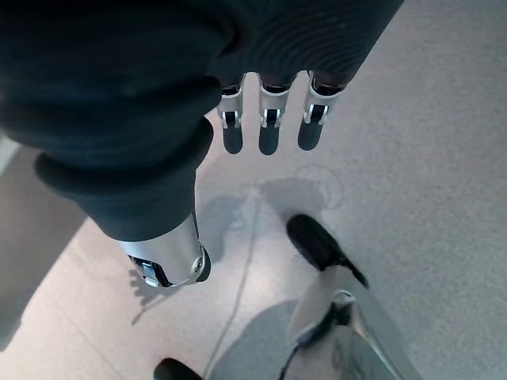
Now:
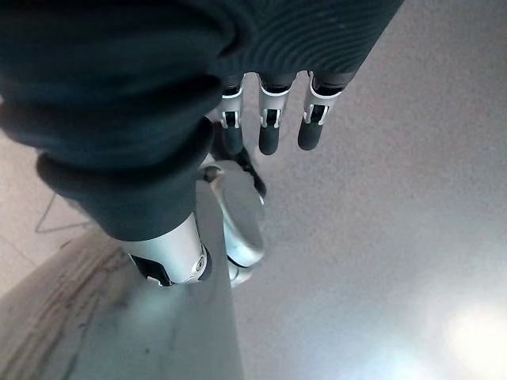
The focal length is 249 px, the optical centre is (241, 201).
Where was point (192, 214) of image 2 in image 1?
on the gripper
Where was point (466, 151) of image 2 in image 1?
out of view
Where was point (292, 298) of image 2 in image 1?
out of view
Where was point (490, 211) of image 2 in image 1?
out of view
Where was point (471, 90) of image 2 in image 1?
out of view
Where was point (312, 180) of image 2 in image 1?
[424, 272]
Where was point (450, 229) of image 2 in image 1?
out of view
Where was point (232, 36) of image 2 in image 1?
on the gripper
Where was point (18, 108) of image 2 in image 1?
on the gripper
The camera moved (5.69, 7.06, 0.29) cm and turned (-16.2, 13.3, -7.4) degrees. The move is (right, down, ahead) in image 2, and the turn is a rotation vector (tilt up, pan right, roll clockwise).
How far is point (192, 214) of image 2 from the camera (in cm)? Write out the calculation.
Same point in image 1: it moves with the camera, so can't triangulate
Estimated depth ≈ 10.4 cm
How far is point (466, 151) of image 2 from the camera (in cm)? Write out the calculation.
Same point in image 1: out of view, so can't triangulate
Estimated depth ≈ 52.7 cm
